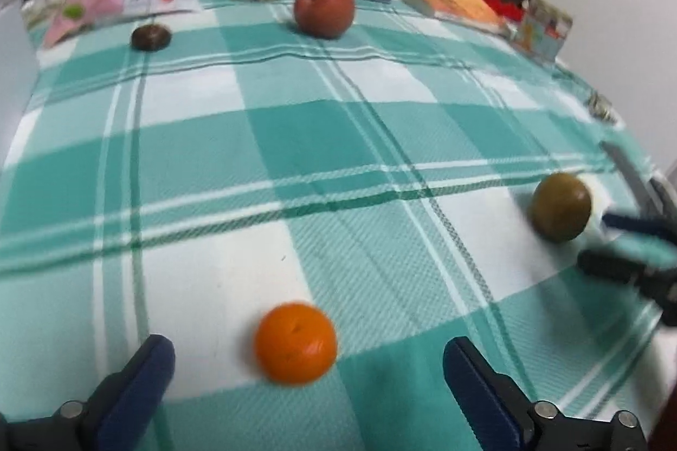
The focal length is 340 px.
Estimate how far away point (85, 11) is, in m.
0.270
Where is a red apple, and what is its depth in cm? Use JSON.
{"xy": [324, 7], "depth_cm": 27.0}
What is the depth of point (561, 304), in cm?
16.7
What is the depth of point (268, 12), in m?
0.341
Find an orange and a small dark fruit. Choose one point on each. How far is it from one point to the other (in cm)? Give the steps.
Orange: pixel (296, 344), depth ≈ 11.7 cm
Small dark fruit: pixel (151, 37), depth ≈ 25.4 cm
Offset across the image ≈ 28.0 cm
Depth offset = 25.4 − 11.7 = 13.7 cm
Distance = √(offset across the image² + depth offset²) = √(28.0² + 13.7²) = 31.2 cm
